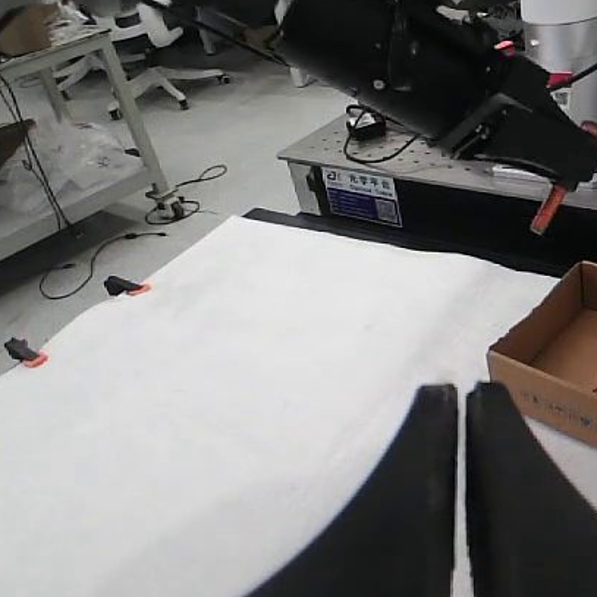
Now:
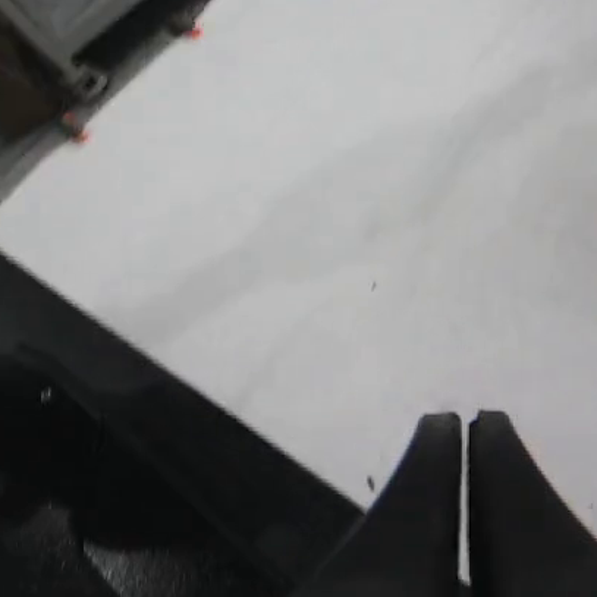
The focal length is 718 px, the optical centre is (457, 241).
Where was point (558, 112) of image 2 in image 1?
hidden
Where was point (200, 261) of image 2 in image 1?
out of view
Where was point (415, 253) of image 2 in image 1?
out of view
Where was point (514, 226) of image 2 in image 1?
out of view
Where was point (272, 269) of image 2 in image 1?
out of view
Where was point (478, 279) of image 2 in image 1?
out of view
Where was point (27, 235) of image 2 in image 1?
out of view
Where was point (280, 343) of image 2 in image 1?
out of view
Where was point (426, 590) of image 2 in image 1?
on the gripper
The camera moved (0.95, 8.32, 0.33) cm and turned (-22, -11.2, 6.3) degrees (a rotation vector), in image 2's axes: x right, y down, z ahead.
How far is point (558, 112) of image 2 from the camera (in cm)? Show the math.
Match in image 1: hidden, so can't triangulate
Depth: about 54.3 cm
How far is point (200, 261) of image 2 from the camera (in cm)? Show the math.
Match in image 1: out of view, so can't triangulate
Depth: about 56.1 cm
